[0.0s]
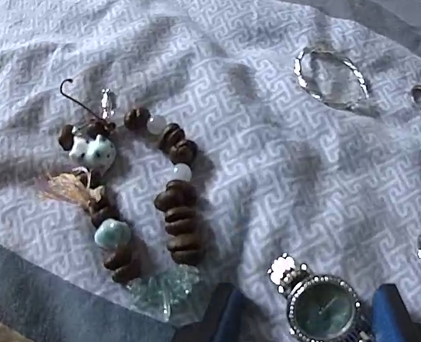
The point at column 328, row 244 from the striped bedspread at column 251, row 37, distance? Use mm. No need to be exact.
approximately 112 mm
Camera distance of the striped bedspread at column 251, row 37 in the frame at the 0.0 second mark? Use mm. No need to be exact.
approximately 184 mm
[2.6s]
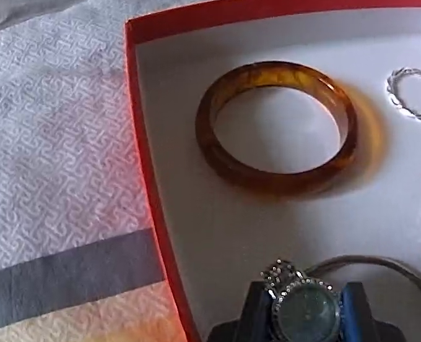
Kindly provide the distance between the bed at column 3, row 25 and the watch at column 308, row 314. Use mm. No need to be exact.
approximately 288 mm
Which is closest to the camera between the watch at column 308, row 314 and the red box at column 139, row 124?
the watch
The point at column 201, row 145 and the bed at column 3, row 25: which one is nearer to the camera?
the point at column 201, row 145
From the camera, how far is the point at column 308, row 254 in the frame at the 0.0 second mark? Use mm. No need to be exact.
approximately 121 mm
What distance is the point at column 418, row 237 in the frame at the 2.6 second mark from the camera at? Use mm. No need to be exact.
approximately 144 mm
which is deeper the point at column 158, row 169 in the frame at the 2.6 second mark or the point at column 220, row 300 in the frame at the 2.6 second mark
the point at column 158, row 169 in the frame at the 2.6 second mark
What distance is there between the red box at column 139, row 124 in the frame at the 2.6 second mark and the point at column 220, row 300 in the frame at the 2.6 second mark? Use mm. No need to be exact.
approximately 72 mm
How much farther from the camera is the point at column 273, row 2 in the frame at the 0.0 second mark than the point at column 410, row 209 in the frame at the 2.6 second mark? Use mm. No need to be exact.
48 mm
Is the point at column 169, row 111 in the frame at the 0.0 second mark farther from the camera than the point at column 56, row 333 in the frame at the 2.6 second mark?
yes
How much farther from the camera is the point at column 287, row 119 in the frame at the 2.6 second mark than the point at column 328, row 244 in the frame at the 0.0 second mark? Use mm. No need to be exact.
58 mm
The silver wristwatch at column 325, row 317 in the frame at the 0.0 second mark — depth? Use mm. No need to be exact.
approximately 106 mm
